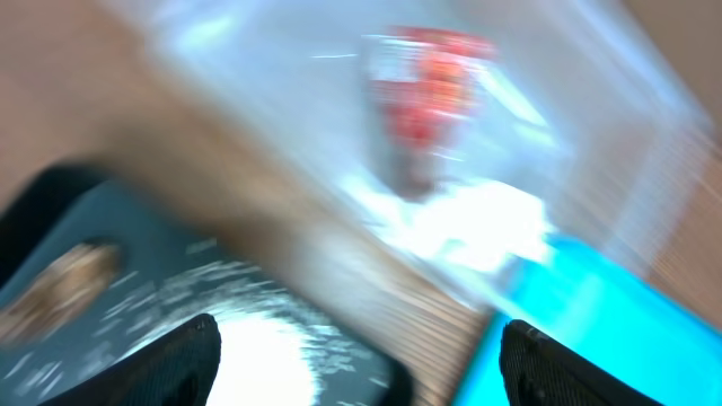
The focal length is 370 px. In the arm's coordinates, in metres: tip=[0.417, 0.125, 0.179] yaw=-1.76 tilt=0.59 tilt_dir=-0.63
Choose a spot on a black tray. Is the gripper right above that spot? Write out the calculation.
Black tray: at (182, 280)
Going straight down, the gripper lands at: (292, 266)
Offset right in the picture ≈ -0.074 m
Offset up in the picture ≈ -0.008 m
Picture right, in the arm's axes = (cos(yaw), sin(yaw)) = (cos(-1.76), sin(-1.76)) = (-0.188, -0.982)
Picture up, in the arm's axes = (-sin(yaw), cos(yaw)) = (0.982, -0.188)
Move = offset right · picture right + offset up · picture up = -0.074 · (-0.188, -0.982) + (-0.008) · (0.982, -0.188) = (0.006, 0.074) m
New position = tip + move = (0.417, 0.125) + (0.006, 0.074) = (0.423, 0.199) m
Distance to move = √(0.006² + 0.074²) = 0.074 m
Lined up (within 0.02 m)? 0.074 ≥ 0.02, so no
